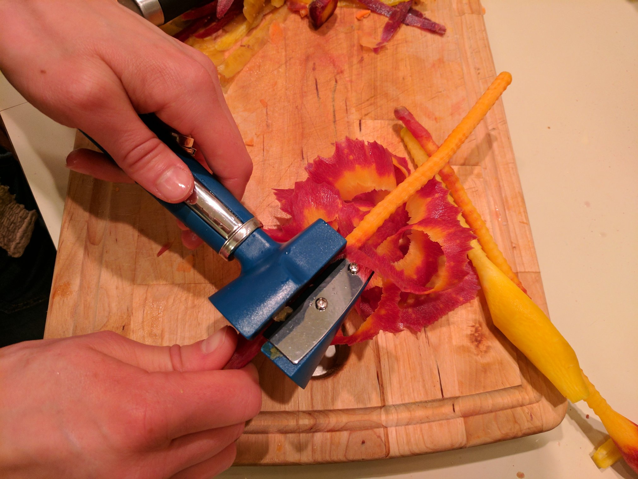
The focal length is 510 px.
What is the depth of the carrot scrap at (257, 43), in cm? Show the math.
Edges: (287, 8), (222, 76)
Real size ≈ 5.9 cm
Apparent size = sqrt((287 - 222)^2 + (76 - 8)^2) = 94 px
Depth = focal length * real size / apparent size = 510 * 5.9 / 94 = 32.0 cm
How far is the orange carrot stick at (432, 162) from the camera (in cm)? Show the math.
Edges: (510, 78), (351, 247)
Real size ≈ 11.8 cm
Apparent size = sqrt((510 - 351)^2 + (247 - 78)^2) = 232 px
Depth = focal length * real size / apparent size = 510 * 11.8 / 232 = 25.9 cm
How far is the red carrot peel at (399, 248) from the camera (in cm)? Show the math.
Edges: (317, 157), (419, 331)
Real size ≈ 10.2 cm
Apparent size = sqrt((419 - 317)^2 + (331 - 157)^2) = 202 px
Depth = focal length * real size / apparent size = 510 * 10.2 / 202 = 25.8 cm
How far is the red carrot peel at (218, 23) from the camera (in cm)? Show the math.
Edges: (198, 38), (243, 0)
Real size ≈ 3.8 cm
Apparent size = sqrt((243 - 198)^2 + (38 - 0)^2) = 59 px
Depth = focal length * real size / apparent size = 510 * 3.8 / 59 = 32.8 cm
